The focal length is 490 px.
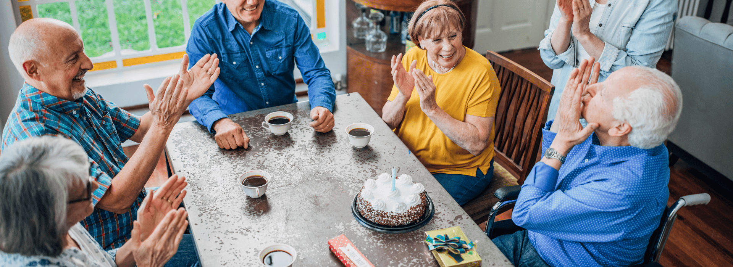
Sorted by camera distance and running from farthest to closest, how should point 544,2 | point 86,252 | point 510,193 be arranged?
point 544,2 > point 510,193 > point 86,252

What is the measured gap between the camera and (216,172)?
165cm

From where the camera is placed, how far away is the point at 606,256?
1447mm

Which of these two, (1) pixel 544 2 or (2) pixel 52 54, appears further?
(1) pixel 544 2

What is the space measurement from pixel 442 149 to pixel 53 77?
136 cm

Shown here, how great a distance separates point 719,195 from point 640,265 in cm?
199

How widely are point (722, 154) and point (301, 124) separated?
2.35 m

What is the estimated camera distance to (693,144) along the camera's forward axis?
2.89 metres

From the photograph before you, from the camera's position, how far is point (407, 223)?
1374mm

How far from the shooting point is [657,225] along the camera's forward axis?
139 centimetres

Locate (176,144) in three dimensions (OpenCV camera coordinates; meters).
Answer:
(-0.72, 0.04, 1.83)

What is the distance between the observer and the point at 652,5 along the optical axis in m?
1.98

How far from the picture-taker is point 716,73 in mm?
2580

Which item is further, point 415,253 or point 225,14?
point 225,14

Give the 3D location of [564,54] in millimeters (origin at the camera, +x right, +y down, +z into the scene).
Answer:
(895, -356, 2193)

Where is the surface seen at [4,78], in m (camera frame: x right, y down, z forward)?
(-2.22, -0.34, 2.98)

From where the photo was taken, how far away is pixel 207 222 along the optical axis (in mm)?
1412

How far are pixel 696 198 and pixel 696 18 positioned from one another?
1.83m

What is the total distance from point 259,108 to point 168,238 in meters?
1.16

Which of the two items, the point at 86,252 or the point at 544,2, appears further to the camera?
the point at 544,2

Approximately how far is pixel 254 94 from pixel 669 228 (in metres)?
1.77

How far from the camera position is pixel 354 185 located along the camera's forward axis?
5.19 feet

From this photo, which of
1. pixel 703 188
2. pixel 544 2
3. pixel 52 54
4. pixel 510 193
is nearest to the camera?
pixel 52 54
